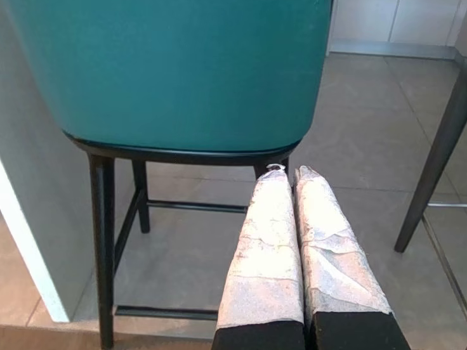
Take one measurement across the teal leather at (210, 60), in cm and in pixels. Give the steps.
Physical size ≈ 34.5 cm
Endpoints: (28, 60), (322, 60)
Apparent size = 322 - 28 = 294 px
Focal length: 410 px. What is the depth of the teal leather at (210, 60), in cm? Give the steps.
Distance from the camera = focal length × physical size / apparent size = 410 × 34.5 / 294 = 48.1 cm
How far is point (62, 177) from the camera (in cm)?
87.6
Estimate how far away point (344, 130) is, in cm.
169.4
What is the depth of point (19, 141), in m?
0.71
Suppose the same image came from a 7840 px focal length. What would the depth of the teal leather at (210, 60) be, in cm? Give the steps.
Distance from the camera = focal length × physical size / apparent size = 7840 × 34.5 / 294 = 920.0 cm
